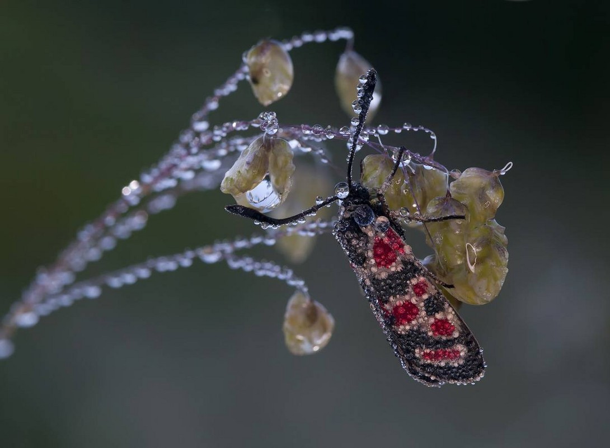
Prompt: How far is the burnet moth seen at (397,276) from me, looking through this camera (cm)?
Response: 4.2 centimeters

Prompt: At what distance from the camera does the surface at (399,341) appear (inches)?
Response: 1.7 inches

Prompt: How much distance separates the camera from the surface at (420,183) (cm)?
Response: 4.2 centimeters

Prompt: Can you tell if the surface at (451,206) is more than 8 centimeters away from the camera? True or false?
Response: False

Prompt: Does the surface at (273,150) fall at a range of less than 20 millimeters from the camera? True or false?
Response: False

